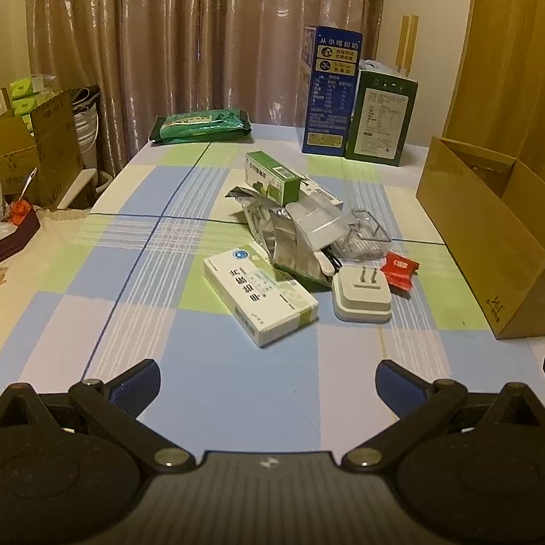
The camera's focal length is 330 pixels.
Stitching this image onto the left end of a panorama, would the red packet located at (398, 268) sit nearer the stitch line than the far edge?
[a] yes [b] no
Answer: a
Suppose the white plug adapter located at (361, 296) and a cup placed at the exact middle of the image trade positions. Which way does the cup travel, right or left?
[a] left [b] right
Answer: b
If the robot grabbed the red packet located at (398, 268) when it meant to grab the green wipes pack located at (201, 126), did it err to the left or right?
[a] right [b] left
Answer: a
